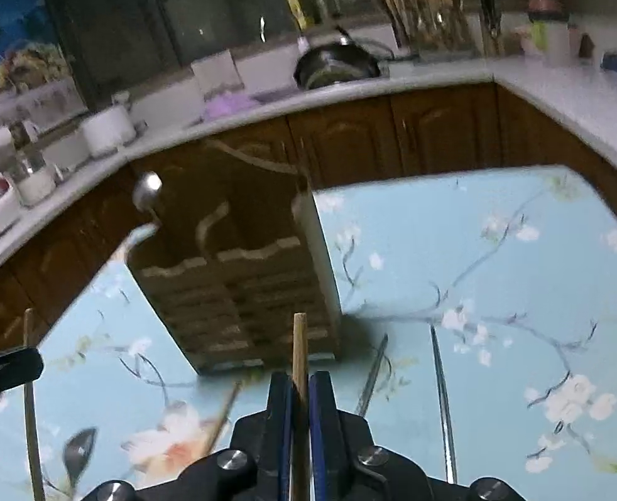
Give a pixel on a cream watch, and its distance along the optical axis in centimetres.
Cream watch not visible
